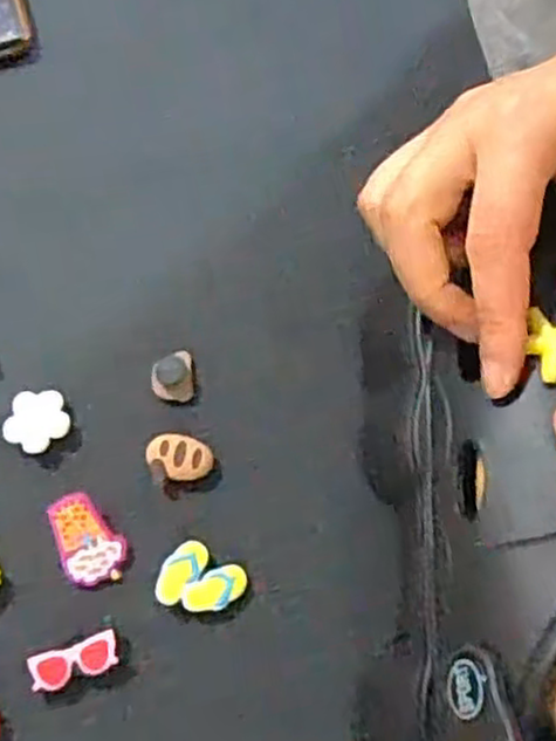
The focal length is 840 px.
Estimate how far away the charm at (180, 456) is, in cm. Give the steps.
Opposite edges: (145, 458), (215, 458)
Real size ≈ 2.7 cm
Size in the image = 215 - 145 = 70 px
Depth = focal length · real size / size in the image = 840 · 2.7 / 70 = 32.4 cm
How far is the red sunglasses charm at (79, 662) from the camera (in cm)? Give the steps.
Opposite edges: (30, 680), (119, 648)
Real size ≈ 3.3 cm
Size in the image = √((119 - 30)² + (680 - 648)²) = 95 px
Depth = focal length · real size / size in the image = 840 · 3.3 / 95 = 29.2 cm
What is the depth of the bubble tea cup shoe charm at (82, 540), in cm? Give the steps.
Opposite edges: (76, 492), (103, 584)
Real size ≈ 3.5 cm
Size in the image = √((103 - 76)² + (584 - 492)²) = 96 px
Depth = focal length · real size / size in the image = 840 · 3.5 / 96 = 30.6 cm
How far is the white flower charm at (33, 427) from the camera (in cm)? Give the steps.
Opposite edges: (2, 423), (72, 423)
Real size ≈ 2.7 cm
Size in the image = 72 - 2 = 70 px
Depth = focal length · real size / size in the image = 840 · 2.7 / 70 = 32.4 cm
